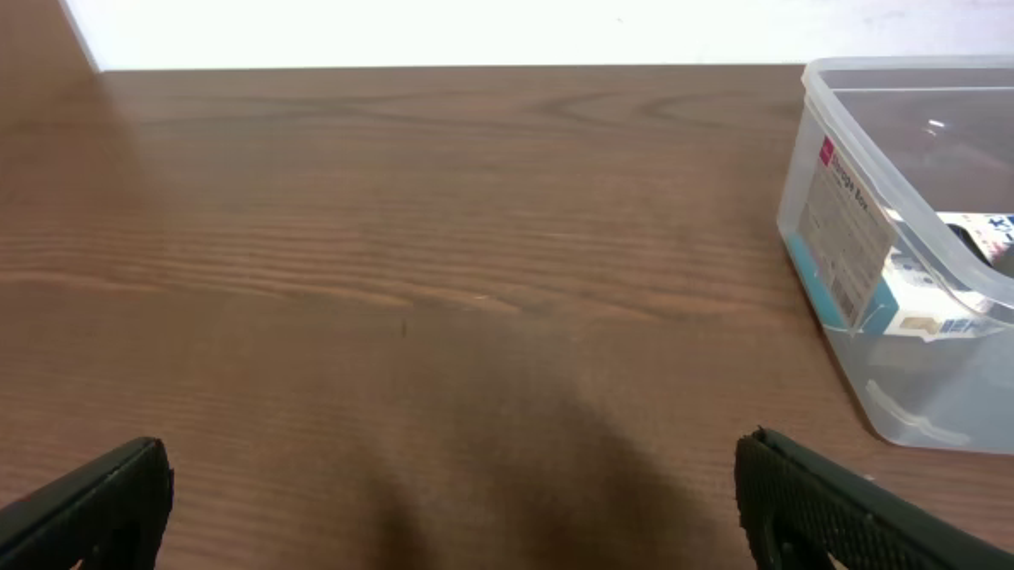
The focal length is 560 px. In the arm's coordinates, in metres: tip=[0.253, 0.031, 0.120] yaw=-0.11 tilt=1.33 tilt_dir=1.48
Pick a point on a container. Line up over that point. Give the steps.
Container: at (898, 193)
Where the gripper would land: below the image
Error right in the image ≈ 0.161 m
Error up in the image ≈ 0.128 m
Image right, in the arm's axes = (cos(yaw), sin(yaw)) = (cos(-0.11), sin(-0.11)) = (0.994, -0.110)
Image up, in the arm's axes = (-sin(yaw), cos(yaw)) = (0.110, 0.994)
Move = error right · image right + error up · image up = 0.161 · (0.994, -0.110) + 0.128 · (0.110, 0.994) = (0.174, 0.110) m
Goal = tip + move = (0.253, 0.031) + (0.174, 0.110) = (0.427, 0.141) m
Length of the move = √(0.174² + 0.110²) = 0.206 m
Lined up to begin with (within 0.02 m)? 0.206 ≥ 0.02, so no
